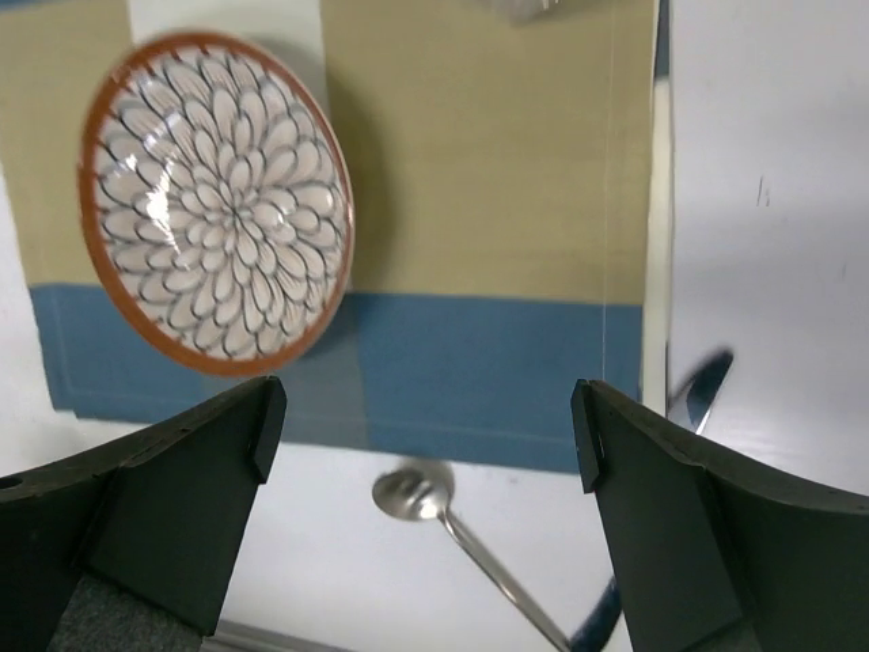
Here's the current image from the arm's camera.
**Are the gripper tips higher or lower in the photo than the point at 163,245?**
Lower

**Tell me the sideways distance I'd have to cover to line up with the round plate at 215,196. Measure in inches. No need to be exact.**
left: 6

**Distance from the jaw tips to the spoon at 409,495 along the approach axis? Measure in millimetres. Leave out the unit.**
56

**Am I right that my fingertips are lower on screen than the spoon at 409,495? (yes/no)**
No

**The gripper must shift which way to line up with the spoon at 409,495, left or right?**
left

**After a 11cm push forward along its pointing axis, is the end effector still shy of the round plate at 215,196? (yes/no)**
Yes

